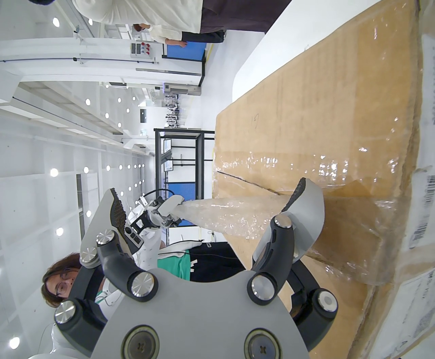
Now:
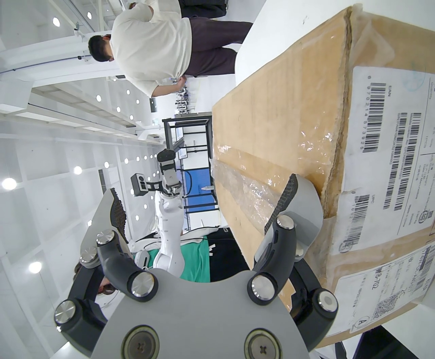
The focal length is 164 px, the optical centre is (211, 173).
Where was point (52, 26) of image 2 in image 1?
[51, 25]
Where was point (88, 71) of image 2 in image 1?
[81, 74]
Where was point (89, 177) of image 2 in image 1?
[65, 181]
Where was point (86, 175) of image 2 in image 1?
[62, 179]
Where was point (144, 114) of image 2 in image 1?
[133, 123]
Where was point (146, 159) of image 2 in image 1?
[129, 168]
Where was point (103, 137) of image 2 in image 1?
[86, 141]
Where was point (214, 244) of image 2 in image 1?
[196, 260]
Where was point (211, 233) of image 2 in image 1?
[194, 247]
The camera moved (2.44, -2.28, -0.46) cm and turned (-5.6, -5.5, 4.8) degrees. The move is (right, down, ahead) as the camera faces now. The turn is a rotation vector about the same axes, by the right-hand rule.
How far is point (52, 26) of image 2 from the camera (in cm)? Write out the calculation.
Same point in image 1: (51, 25)
Lens distortion: too large to triangulate
Depth ≈ 286.4 cm
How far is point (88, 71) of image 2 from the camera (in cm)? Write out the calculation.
Same point in image 1: (81, 74)
Lens distortion: too large to triangulate
Depth ≈ 323.3 cm
